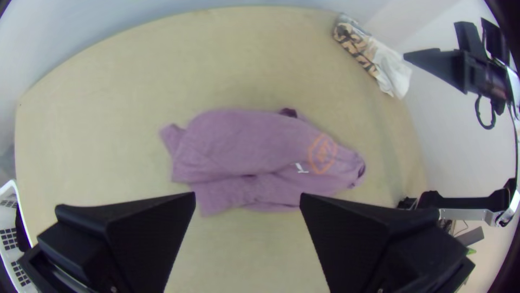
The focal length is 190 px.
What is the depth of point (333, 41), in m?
0.431
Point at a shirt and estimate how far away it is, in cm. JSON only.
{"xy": [244, 141], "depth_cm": 27.1}
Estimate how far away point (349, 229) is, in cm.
6.1
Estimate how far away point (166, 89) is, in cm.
30.1
